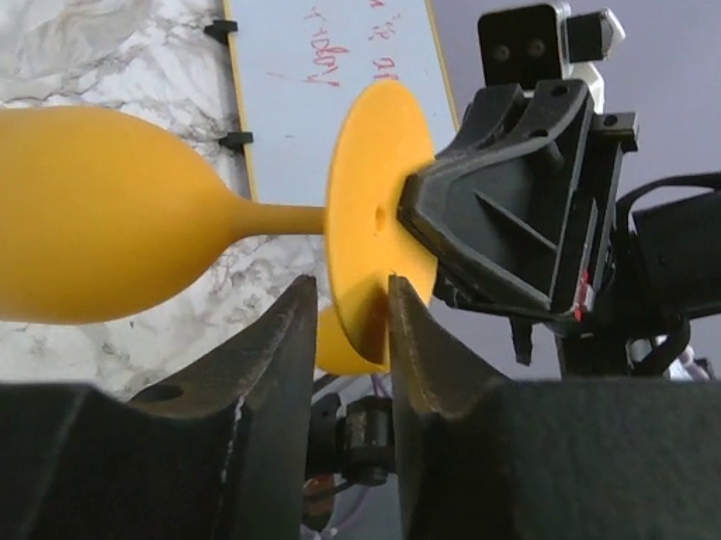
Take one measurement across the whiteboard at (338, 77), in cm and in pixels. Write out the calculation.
True size ~ 28.0 cm
Edges: (236, 92), (443, 63)
Size in the image = sqrt((443 - 236)**2 + (92 - 63)**2) = 209 px
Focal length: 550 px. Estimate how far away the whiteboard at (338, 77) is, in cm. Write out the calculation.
Depth = focal length * true size / size in the image = 550 * 28.0 / 209 = 73.7 cm
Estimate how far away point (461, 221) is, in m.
0.18
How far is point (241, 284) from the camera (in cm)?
64.5
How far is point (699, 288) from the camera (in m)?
0.27
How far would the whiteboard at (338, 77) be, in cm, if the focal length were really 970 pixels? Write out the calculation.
Depth = focal length * true size / size in the image = 970 * 28.0 / 209 = 130.0 cm
